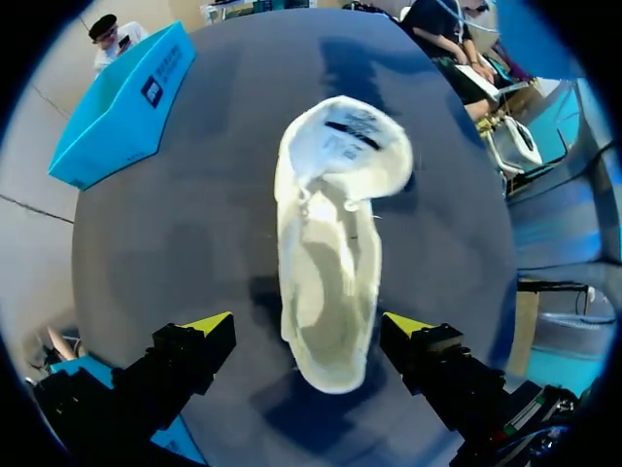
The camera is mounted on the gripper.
- the surface at 138,264 distance from viewpoint: 0.24 m
- the surface at 149,204-the surface at 460,339 closer to camera: The surface at 460,339
- camera-to-surface at 409,203 distance: 0.26 m
- viewer distance to the surface at 269,119: 0.28 m
- depth separation the surface at 456,296 to the surface at 428,138: 0.04 m
